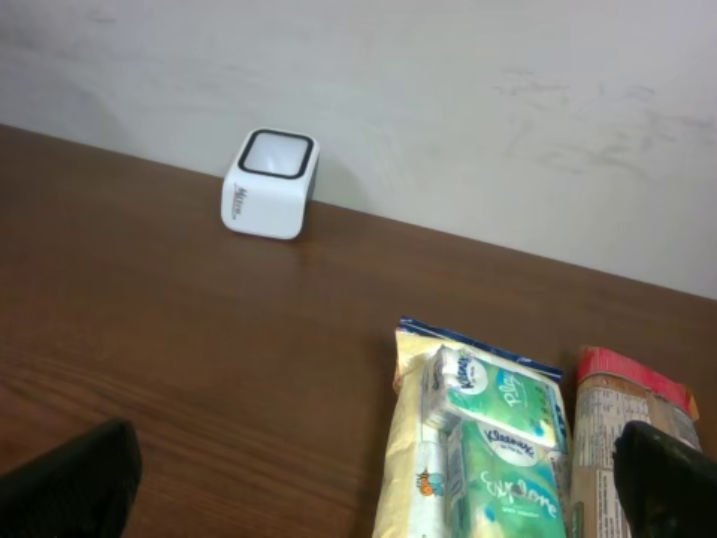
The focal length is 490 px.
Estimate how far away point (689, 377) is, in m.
0.44
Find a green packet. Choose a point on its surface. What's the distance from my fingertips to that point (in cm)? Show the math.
Where the fingertips would meet: pixel (374, 445), depth ≈ 9.5 cm
Green packet: pixel (504, 499), depth ≈ 22.9 cm
Ahead = object depth - fingertip depth = 22.9 - 9.5 = 13.4 cm
Right of the fingertips ≈ 6.2 cm
Down from the fingertips ≈ 7.6 cm
Distance = √(ahead² + right² + down²) = √(13.4² + 6.2² + 7.6²) = 16.6 cm
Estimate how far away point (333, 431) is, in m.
0.32
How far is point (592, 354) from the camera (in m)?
0.38
